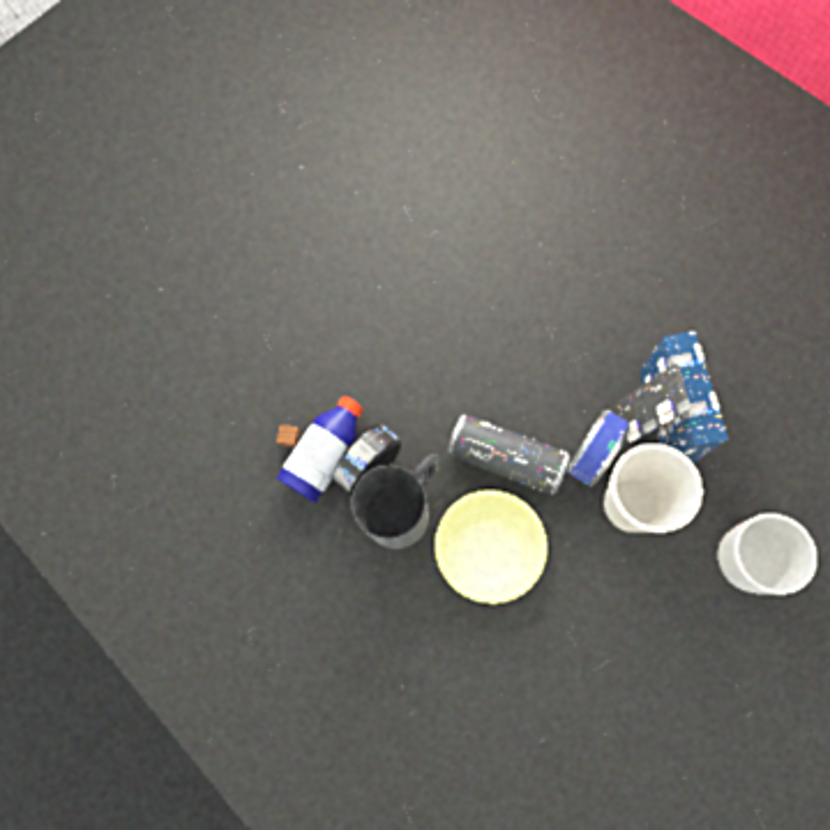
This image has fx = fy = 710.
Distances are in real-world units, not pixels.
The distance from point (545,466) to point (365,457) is 20.4 cm.
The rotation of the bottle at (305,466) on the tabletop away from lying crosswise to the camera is 58 deg.
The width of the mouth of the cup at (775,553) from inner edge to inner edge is 7.8 cm.
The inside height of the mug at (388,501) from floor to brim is 10.1 cm.
